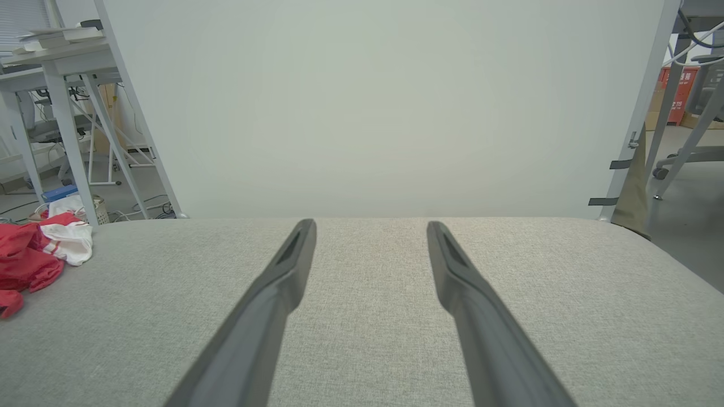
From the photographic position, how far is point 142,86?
697 mm

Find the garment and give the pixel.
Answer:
[29,260]

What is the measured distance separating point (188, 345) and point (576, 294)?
0.41 metres

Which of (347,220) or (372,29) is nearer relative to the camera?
(347,220)

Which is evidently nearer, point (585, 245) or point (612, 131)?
point (585, 245)

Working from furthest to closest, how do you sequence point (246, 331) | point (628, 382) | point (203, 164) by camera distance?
1. point (203, 164)
2. point (628, 382)
3. point (246, 331)

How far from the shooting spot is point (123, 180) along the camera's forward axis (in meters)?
2.10

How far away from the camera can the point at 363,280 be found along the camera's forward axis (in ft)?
1.09

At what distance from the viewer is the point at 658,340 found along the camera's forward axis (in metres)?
0.24

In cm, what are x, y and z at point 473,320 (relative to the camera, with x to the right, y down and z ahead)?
(2.8, 3.0, 6.9)

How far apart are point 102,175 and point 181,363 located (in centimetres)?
271.8

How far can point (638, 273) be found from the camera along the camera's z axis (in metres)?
0.32

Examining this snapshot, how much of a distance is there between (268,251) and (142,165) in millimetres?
2767

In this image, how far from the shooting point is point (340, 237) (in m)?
0.43

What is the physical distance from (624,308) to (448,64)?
504 mm

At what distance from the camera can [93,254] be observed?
0.45m

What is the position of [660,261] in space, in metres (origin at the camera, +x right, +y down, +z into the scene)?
(0.393, 0.076, 0.342)

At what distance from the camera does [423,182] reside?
0.69 m
